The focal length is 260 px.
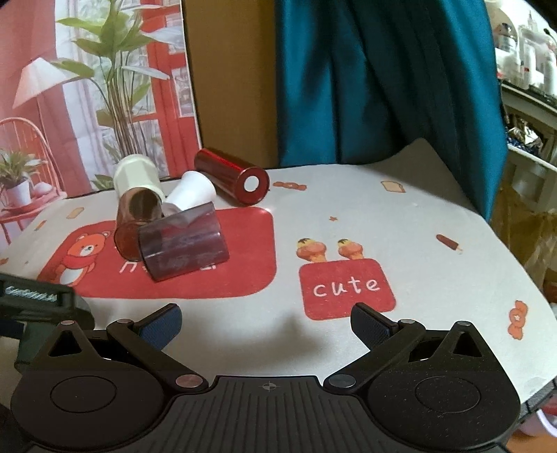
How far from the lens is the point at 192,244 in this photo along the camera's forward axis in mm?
271

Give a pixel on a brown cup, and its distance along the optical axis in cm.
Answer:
[136,223], 29.1 cm

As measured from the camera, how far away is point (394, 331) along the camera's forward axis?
0.088 m

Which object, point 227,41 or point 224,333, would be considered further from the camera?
point 227,41

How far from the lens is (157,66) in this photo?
1.780 ft

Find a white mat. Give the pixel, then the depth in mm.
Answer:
(417,216), 347 mm

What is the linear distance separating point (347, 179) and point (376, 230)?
16.0 cm

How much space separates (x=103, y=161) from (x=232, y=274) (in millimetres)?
662

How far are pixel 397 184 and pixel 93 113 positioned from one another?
80.6 cm

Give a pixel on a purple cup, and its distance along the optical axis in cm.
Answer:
(184, 240), 26.7 cm

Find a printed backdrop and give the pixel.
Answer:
[87,87]

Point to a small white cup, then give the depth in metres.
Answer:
[191,193], 0.359 metres

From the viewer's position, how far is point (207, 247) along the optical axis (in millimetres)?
282

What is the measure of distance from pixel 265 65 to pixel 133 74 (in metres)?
0.388

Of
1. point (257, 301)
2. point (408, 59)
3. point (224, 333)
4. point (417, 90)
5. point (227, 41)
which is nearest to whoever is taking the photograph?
point (224, 333)

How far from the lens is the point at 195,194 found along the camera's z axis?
1.187ft

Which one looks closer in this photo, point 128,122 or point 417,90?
point 417,90

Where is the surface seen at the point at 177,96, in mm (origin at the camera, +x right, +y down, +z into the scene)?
(-246, -407, 611)

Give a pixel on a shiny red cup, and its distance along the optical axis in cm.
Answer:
(231, 179), 38.9 cm

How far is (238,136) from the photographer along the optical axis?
0.600m

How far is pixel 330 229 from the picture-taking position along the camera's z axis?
0.340 metres

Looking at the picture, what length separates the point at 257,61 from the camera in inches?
17.49

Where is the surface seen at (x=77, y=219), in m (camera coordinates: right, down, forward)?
(-0.396, -0.052, 0.440)
